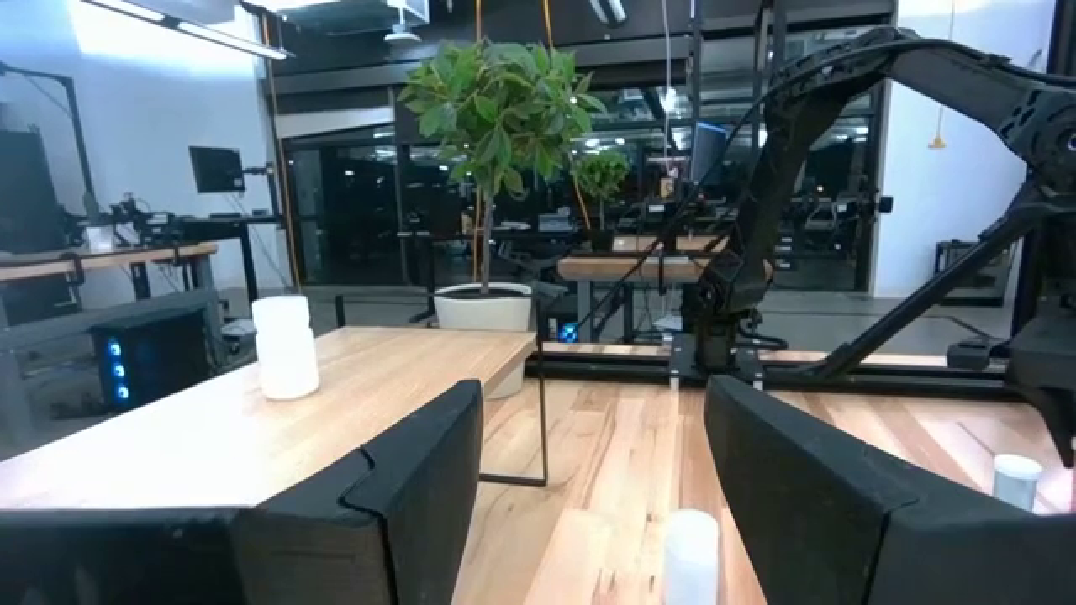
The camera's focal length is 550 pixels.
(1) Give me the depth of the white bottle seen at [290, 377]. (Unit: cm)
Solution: 33.3 centimetres
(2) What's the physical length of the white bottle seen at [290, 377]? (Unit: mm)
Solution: 64 millimetres
